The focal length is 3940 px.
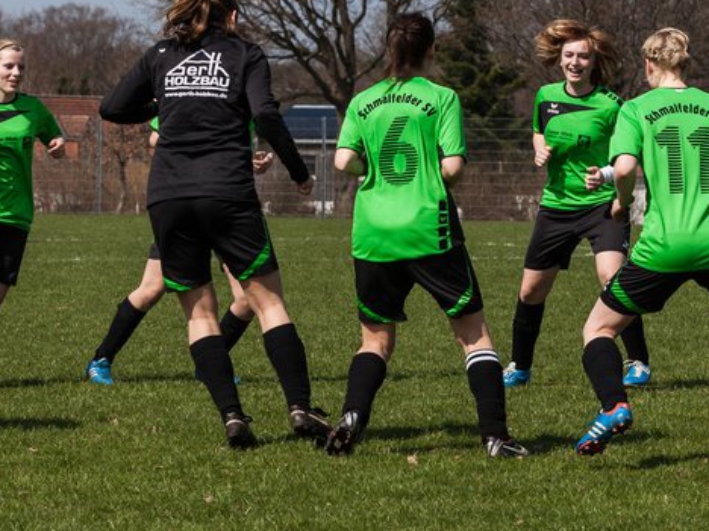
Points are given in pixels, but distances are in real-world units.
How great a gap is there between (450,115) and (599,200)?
462 cm

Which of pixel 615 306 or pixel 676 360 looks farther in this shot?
pixel 676 360

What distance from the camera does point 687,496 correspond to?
46.8 feet

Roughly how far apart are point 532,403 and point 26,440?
3332mm

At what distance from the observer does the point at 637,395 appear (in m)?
20.4

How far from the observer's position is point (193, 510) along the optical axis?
45.2ft

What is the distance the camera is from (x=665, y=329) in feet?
91.3

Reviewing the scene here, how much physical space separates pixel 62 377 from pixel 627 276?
24.7 ft

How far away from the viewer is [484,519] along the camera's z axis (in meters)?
13.4

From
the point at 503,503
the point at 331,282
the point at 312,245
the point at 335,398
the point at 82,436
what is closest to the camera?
the point at 503,503

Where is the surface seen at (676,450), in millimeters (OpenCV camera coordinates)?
(1350, 775, 16532)

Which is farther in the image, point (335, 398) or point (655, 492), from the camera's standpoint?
point (335, 398)

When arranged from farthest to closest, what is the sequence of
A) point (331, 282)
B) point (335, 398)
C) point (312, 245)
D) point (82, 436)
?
point (312, 245) → point (331, 282) → point (335, 398) → point (82, 436)

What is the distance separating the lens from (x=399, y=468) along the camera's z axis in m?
15.6

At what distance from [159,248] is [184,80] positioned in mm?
838

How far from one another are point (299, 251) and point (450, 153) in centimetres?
3624

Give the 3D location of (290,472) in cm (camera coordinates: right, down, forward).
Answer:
(-25, 81, 1531)

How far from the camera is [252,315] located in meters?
21.5

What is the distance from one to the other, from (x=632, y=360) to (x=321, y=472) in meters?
6.22

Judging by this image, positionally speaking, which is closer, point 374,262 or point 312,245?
point 374,262

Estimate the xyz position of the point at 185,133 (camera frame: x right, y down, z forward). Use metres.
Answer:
(-0.68, -0.53, 15.92)

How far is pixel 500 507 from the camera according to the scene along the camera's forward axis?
13862 millimetres

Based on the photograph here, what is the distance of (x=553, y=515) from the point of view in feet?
44.4
